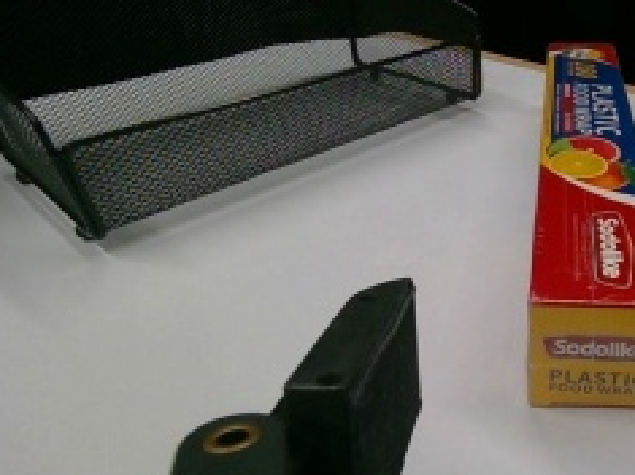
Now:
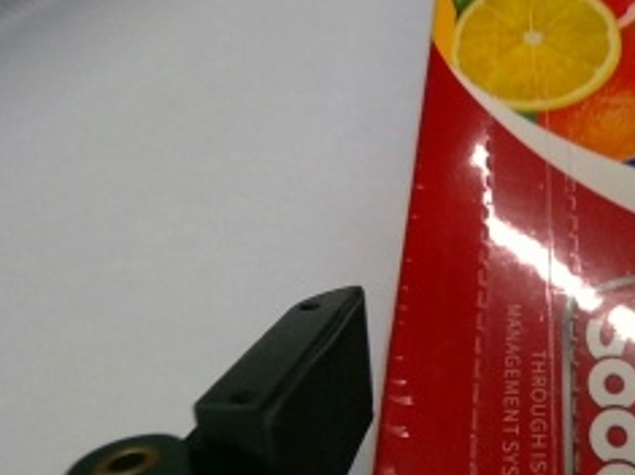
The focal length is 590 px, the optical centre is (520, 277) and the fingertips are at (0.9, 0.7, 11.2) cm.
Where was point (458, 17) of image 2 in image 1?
[550, 158]
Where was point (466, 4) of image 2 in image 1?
[552, 155]
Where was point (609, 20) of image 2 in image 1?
[604, 161]
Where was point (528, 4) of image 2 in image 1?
[575, 155]
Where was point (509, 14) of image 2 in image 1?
[569, 157]
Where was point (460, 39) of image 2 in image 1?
[551, 162]
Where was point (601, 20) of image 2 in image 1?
[601, 160]
